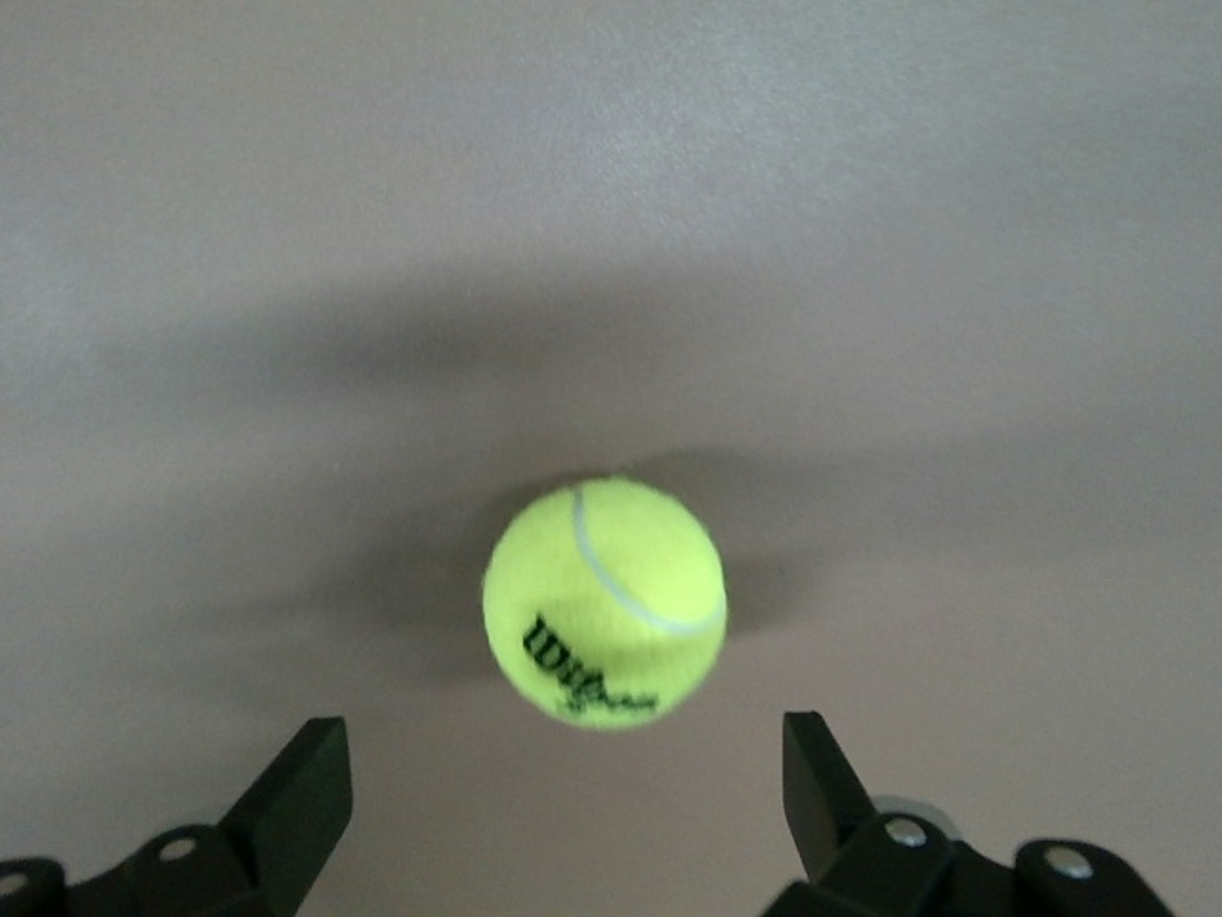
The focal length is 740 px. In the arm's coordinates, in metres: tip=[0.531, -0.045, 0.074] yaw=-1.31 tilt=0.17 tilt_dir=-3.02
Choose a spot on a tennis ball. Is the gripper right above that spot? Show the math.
Tennis ball: pixel (604, 587)
Going straight down, the gripper lands at: (574, 668)
Offset right in the picture ≈ 0.007 m
Offset up in the picture ≈ 0.020 m
Picture right, in the arm's axes = (cos(yaw), sin(yaw)) = (cos(-1.31), sin(-1.31)) = (0.258, -0.966)
Picture up, in the arm's axes = (-sin(yaw), cos(yaw)) = (0.966, 0.258)
Move = offset right × picture right + offset up × picture up = 0.007 × (0.258, -0.966) + 0.020 × (0.966, 0.258) = (0.021, -0.002) m
New position = tip + move = (0.531, -0.045) + (0.021, -0.002) = (0.552, -0.047) m
Length of the move = √(0.021² + (-0.002)²) = 0.021 m
Lined up (within 0.02 m)? 0.021 ≥ 0.02, so no
